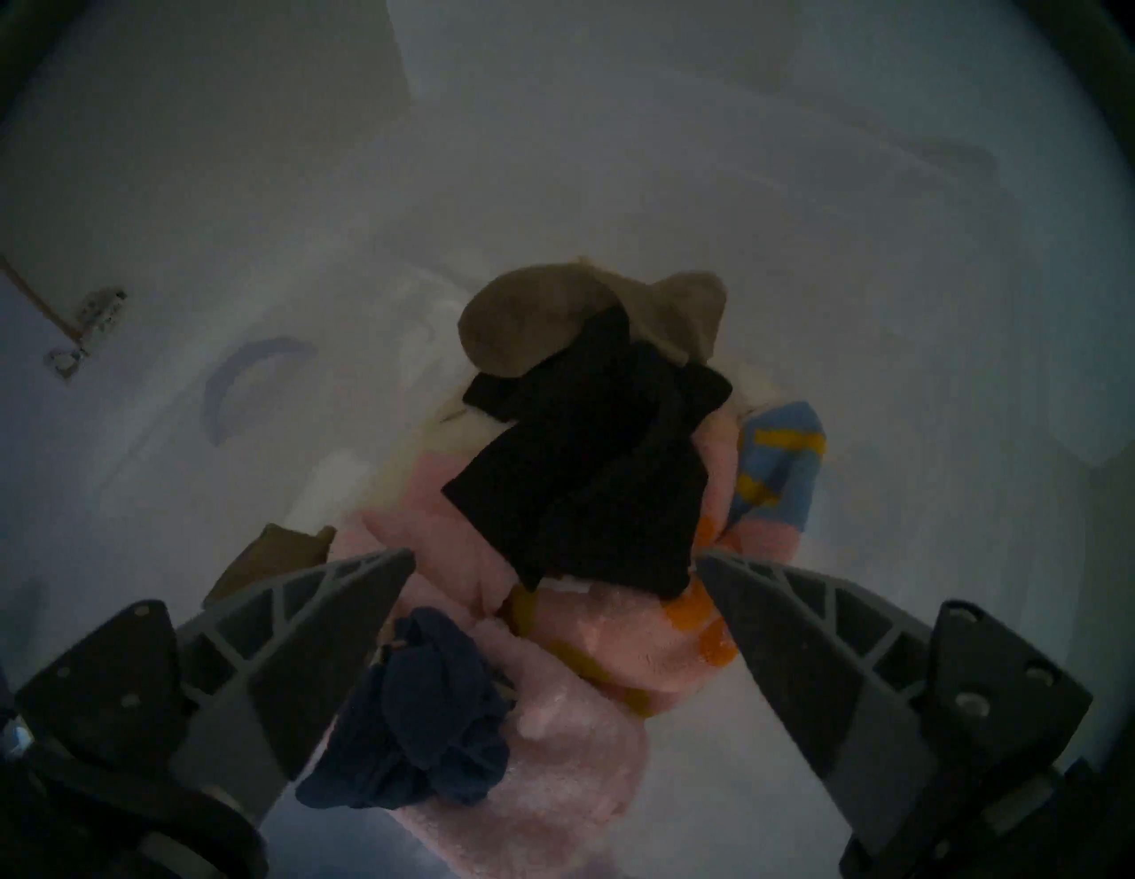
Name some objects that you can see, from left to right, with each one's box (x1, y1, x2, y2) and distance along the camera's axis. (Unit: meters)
1. translucent plastic bin: [5, 67, 1082, 879]; 0.370 m
2. brown sock: [203, 524, 336, 607]; 0.238 m
3. black cloth: [296, 607, 513, 809]; 0.157 m
4. black cloth: [443, 307, 732, 599]; 0.217 m
5. brown sock: [458, 261, 727, 377]; 0.289 m

